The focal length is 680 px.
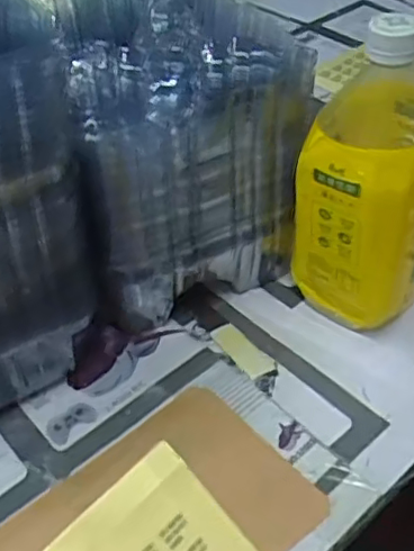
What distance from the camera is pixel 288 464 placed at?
406 millimetres

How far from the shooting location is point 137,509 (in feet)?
1.150

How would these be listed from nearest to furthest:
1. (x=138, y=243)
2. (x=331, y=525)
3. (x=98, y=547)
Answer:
1. (x=98, y=547)
2. (x=331, y=525)
3. (x=138, y=243)

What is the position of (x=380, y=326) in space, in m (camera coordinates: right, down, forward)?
(0.119, 0.035, 0.475)

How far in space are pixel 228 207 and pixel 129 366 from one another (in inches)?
4.92

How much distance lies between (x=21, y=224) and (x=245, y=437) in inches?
7.31

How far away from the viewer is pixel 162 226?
0.418 m

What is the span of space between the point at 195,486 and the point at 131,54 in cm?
27.4

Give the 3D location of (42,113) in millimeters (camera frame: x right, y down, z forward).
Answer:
(-78, -76, 313)

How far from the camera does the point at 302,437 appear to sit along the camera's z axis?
419mm

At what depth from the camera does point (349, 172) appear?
1.286 feet

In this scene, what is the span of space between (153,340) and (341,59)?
44.5 centimetres

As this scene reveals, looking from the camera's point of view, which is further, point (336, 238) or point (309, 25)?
point (309, 25)

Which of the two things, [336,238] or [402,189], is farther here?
[336,238]

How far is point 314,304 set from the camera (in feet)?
1.611

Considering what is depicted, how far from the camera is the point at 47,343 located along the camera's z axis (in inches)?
16.02

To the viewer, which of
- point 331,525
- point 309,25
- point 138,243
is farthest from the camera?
point 309,25

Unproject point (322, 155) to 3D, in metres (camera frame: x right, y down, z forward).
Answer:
(0.068, -0.071, 0.401)

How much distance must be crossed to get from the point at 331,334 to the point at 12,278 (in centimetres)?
22.7

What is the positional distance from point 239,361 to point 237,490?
0.091 meters

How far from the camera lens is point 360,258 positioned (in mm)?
427

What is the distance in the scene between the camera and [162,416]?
16.75 inches

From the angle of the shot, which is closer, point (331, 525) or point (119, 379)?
point (331, 525)
